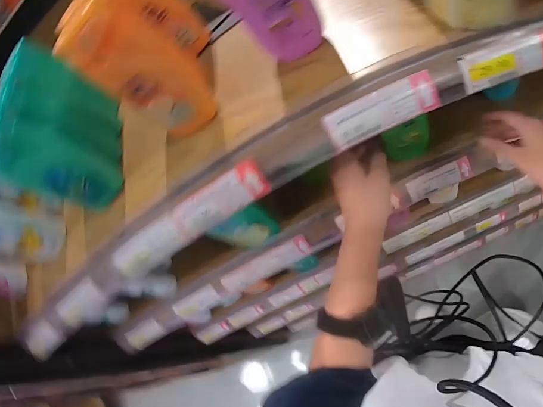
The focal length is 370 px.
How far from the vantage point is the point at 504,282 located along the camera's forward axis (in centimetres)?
108.7

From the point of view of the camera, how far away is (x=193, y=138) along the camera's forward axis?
0.347 meters

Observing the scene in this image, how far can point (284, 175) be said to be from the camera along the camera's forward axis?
1.064ft

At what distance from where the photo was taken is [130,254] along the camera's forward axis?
363 mm

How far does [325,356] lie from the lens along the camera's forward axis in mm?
351

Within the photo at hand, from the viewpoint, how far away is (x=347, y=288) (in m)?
0.361

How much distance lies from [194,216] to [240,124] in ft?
0.303

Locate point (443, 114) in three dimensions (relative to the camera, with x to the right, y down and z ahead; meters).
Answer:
(0.212, -0.123, 0.429)

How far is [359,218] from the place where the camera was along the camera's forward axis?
1.206 ft

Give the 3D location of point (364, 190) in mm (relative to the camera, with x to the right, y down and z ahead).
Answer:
(94, -14, 366)

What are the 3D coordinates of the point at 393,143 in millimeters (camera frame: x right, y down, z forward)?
(145, -77, 430)

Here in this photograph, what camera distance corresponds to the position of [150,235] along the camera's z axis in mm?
350

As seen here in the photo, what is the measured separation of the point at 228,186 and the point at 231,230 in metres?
0.135

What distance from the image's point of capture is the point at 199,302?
1.898 feet

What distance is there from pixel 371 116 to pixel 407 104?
0.105 ft
